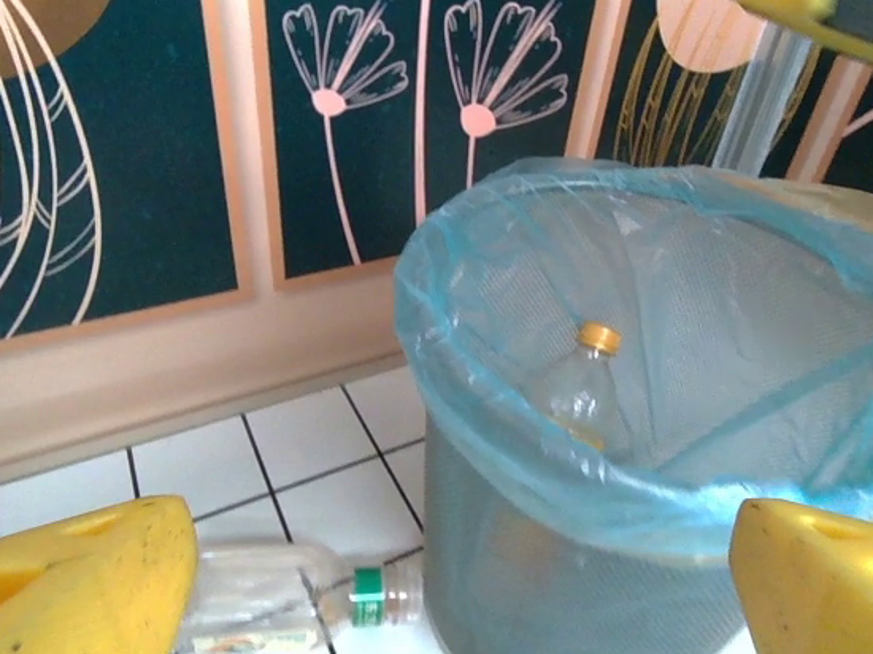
Assuming grippers parked at each side edge of the image and the closer one picks things up, will the left gripper pick up the green-capped bottle at (291, 613)?
Answer: yes
If this photo were mirrored horizontally, on which side of the green-capped bottle at (291, 613) would the gripper appear, right or left?
Answer: left
